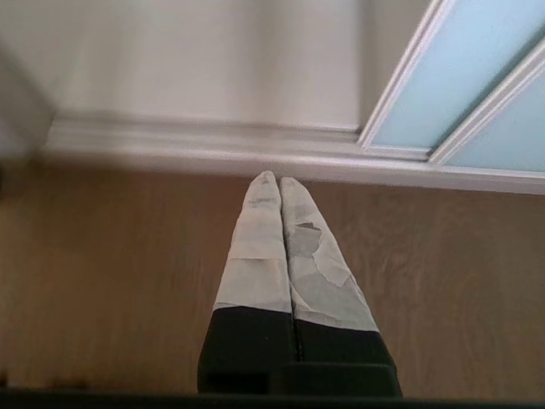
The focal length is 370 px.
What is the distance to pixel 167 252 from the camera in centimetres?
80.7

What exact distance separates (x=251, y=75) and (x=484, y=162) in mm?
567

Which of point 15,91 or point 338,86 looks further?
point 338,86

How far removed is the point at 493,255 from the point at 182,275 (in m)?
0.719

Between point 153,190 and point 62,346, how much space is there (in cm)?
38.7

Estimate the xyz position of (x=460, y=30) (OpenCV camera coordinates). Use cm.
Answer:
(26.2, -24.4, 53.0)

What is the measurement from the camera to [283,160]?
837 mm

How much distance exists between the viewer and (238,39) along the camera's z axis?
93.6cm

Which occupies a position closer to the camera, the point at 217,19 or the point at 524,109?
the point at 524,109

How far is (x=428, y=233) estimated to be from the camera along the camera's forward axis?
884 millimetres

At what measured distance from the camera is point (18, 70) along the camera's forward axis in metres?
0.688

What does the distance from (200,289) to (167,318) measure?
9.0cm

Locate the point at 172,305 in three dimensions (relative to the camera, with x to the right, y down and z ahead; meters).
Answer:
(-0.215, 0.216, 0.767)

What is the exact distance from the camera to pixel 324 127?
0.871m

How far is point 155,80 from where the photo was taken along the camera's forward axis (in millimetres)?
877

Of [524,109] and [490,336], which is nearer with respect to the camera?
[524,109]

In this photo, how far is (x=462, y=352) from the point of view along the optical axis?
0.803 metres
